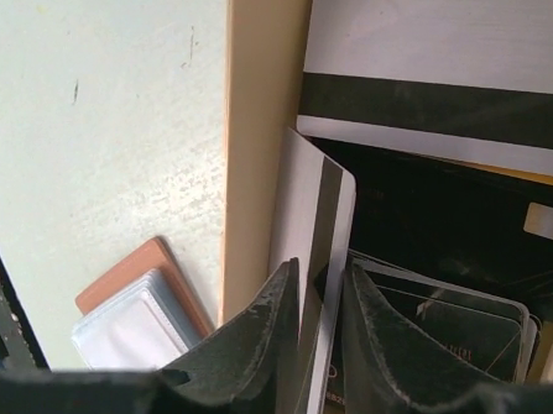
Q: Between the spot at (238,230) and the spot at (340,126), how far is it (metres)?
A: The spot at (238,230) lies at a distance from the spot at (340,126) of about 0.05 m.
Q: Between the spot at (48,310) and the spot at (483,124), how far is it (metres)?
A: The spot at (48,310) lies at a distance from the spot at (483,124) of about 0.32 m.
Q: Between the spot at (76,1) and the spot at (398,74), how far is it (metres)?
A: The spot at (76,1) lies at a distance from the spot at (398,74) of about 0.18 m.
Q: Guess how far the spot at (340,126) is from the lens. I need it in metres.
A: The z-distance from the camera to the spot at (340,126) is 0.15 m.
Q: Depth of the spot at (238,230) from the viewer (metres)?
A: Seen from the camera, the spot at (238,230) lies at a depth of 0.17 m.
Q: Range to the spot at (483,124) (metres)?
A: The spot at (483,124) is at a depth of 0.13 m.
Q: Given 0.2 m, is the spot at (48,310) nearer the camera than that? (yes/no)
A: No
